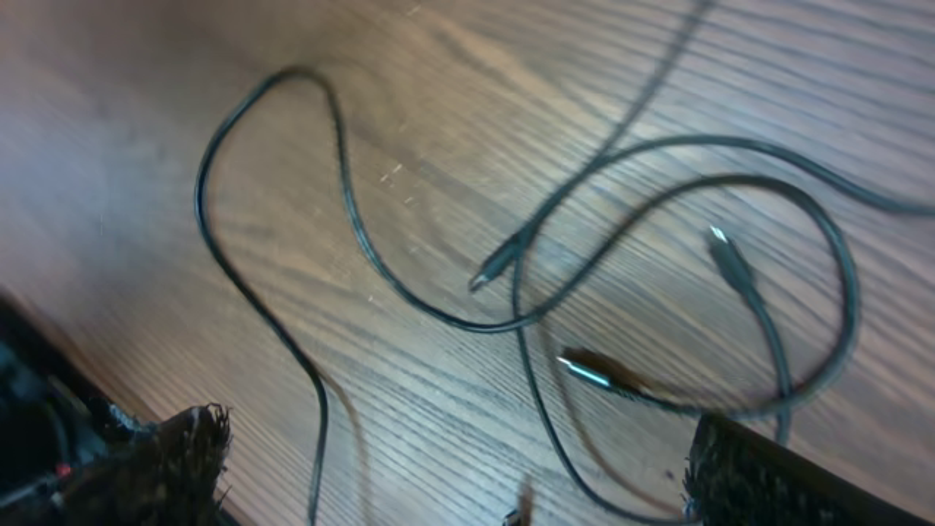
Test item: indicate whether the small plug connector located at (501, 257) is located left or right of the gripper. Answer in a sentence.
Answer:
Horizontally, the small plug connector located at (501, 257) is offset from the gripper to the right.
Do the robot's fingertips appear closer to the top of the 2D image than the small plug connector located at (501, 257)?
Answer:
No.
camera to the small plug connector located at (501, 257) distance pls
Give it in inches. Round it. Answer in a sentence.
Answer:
The distance between the lens and the small plug connector located at (501, 257) is 10 inches.
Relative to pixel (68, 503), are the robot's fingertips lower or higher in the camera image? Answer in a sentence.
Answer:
In the camera image, the robot's fingertips appear higher than pixel (68, 503).
